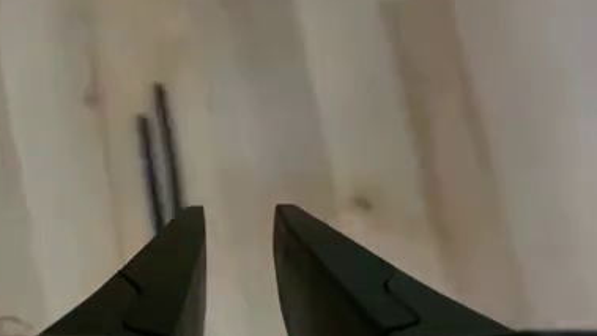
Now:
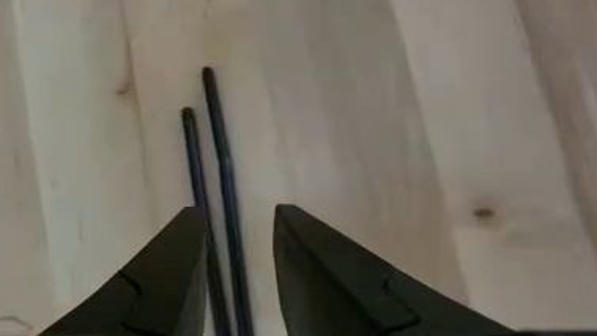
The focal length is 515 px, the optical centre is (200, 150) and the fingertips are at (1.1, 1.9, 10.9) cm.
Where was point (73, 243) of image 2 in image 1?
[51, 226]
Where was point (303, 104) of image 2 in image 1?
[234, 117]
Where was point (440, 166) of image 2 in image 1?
[333, 167]
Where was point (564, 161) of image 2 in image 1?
[419, 165]
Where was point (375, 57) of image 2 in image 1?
[289, 81]
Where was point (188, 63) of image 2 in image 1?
[142, 78]
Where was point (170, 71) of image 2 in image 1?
[127, 83]
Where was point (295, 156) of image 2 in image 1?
[227, 157]
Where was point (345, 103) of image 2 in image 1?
[266, 116]
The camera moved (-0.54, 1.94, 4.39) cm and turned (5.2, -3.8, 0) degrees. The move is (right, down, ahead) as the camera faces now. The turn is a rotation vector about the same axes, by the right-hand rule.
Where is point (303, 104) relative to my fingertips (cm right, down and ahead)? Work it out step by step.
In image 1: (234, 117)
Lens distortion: small
Corrected for the turn = (234, 117) rotated by (-5.2, 3.8, 0) degrees = (268, 164)
Shift in y = 164 - 104 = 60 px
Pixels from centre = 164 - 150 = 14 px
Depth = (focal length × move down - pixels from centre × move ahead) / shift = (515 × 1.94 - 14 × 4.39) / 60 = (999.1 - 61.46) / 60 = 937.64 / 60 = 15.6 cm
Right of the camera = (x - centre x) × depth / focal length = (303 - 200) × 15.6 / 515 = 3.1 cm
Down from the camera = (y - centre y) × depth / focal length = (104 - 150) × 15.6 / 515 = -1.4 cm
Offset = (right, down, depth) - fingertips = (3.1, -1.4, 15.6) - (1.1, 1.9, 10.9) = (2.0, -3.3, 4.7) cm
Is that point where the fingertips would close? no
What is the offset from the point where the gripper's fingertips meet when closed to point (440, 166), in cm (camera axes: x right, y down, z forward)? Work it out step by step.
In image 1: (333, 167)
Lens distortion: small
Corrected for the turn = (333, 167) rotated by (-5.2, 3.8, 0) degrees = (371, 215)
Shift in x = 371 - 440 = -69 px
Pixels from centre = 371 - 200 = 171 px
Depth = (focal length × move right - pixels from centre × move ahead) / shift = (515 × (-0.54) - 171 × 4.39) / (-69) = (-278.1 - 750.69) / (-69) = -1028.79 / (-69) = 14.9 cm
Right of the camera = (x - centre x) × depth / focal length = (440 - 200) × 14.9 / 515 = 6.9 cm
Down from the camera = (y - centre y) × depth / focal length = (166 - 150) × 14.9 / 515 = 0.5 cm
Offset = (right, down, depth) - fingertips = (6.9, 0.5, 14.9) - (1.1, 1.9, 10.9) = (5.8, -1.4, 4.0) cm
Is that point where the fingertips would close? no
